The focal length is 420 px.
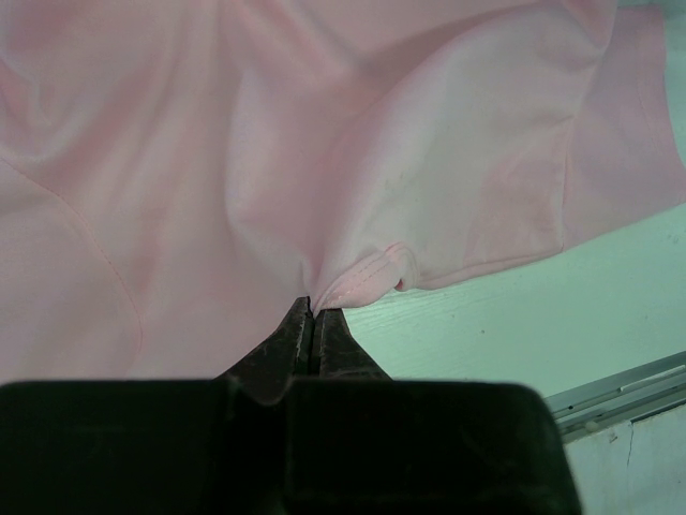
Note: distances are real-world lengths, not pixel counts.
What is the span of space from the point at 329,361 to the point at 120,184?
203 mm

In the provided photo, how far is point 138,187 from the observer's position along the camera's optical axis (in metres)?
0.241

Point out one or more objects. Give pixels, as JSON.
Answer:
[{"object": "t-shirt", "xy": [364, 282]}]

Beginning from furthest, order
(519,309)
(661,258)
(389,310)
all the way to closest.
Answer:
(661,258) > (519,309) > (389,310)

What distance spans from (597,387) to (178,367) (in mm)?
329

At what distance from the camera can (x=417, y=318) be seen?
29.6 centimetres

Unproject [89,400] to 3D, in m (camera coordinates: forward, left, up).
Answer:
(0.034, 0.020, -0.011)

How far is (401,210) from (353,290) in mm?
123

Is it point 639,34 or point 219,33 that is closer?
point 219,33

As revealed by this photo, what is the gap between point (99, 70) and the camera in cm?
22.9

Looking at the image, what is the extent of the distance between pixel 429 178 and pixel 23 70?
9.25 inches

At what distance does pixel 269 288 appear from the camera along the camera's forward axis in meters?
0.254

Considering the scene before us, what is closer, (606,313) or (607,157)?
(607,157)

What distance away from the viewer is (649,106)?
1.037 feet

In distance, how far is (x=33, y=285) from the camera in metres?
0.235

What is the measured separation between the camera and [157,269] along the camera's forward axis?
9.81 inches

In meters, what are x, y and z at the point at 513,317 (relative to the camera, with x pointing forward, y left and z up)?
(0.316, -0.135, -0.042)

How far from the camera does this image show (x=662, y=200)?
0.325 metres
